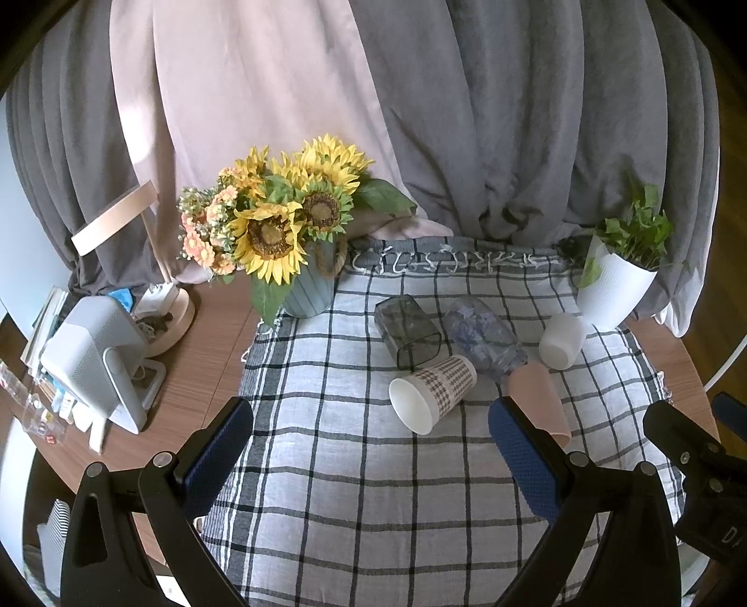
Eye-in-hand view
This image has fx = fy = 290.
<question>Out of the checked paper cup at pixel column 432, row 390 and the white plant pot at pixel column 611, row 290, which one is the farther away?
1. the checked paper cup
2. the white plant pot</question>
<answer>2</answer>
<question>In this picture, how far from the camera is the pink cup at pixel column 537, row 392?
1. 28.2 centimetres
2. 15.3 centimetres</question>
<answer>1</answer>
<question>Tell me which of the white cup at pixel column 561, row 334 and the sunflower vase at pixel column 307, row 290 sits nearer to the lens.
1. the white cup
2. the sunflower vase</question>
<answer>1</answer>
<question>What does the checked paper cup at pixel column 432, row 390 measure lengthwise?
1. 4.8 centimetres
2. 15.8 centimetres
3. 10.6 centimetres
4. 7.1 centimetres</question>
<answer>3</answer>
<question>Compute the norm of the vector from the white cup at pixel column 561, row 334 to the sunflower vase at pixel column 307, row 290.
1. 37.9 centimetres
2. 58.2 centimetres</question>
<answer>1</answer>
